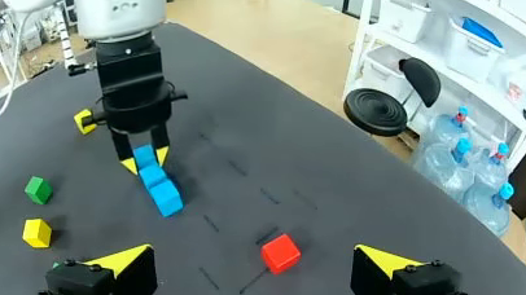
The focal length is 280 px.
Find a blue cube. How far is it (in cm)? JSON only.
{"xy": [165, 194], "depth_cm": 32.3}
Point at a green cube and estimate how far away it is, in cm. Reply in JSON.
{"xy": [38, 188], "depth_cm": 31.0}
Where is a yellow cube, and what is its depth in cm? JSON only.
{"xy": [38, 230], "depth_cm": 26.1}
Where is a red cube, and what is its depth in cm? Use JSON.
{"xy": [279, 252], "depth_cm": 27.7}
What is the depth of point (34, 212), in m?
0.311
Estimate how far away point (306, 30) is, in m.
2.595
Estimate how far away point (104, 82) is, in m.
0.231
